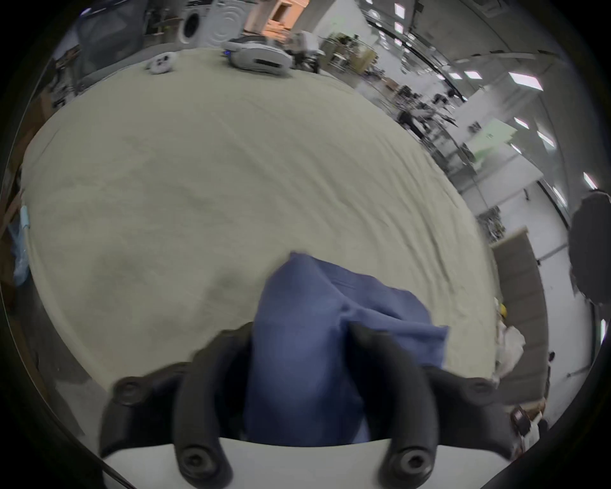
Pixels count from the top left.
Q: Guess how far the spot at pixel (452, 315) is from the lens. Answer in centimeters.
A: It's roughly 26.2 cm from the lens.
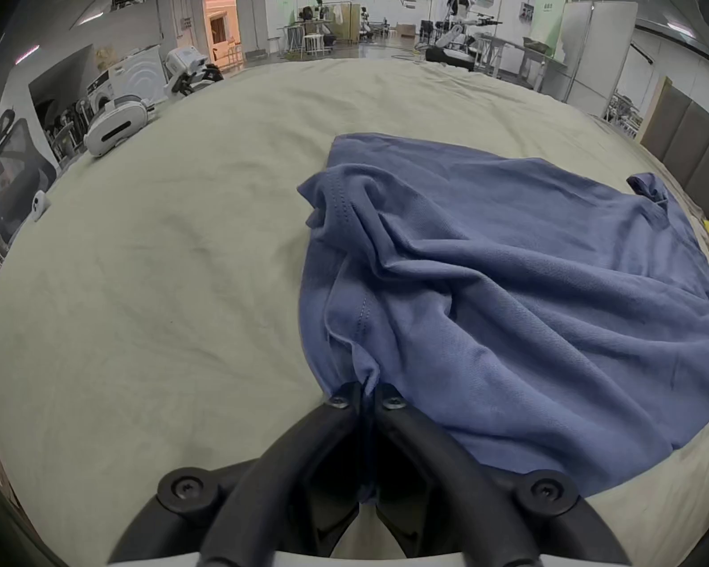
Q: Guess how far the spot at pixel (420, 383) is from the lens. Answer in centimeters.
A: It's roughly 9.7 cm from the lens.
